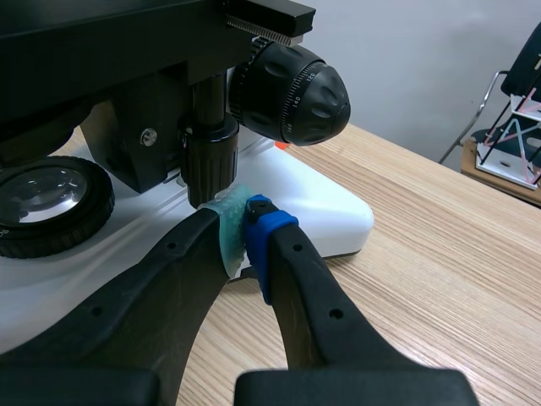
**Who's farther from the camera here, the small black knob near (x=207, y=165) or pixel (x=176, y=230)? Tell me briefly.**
The small black knob near (x=207, y=165).

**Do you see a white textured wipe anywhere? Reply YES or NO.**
NO

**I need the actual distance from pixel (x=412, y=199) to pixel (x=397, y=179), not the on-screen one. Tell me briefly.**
Around 3.0 cm, point to point.

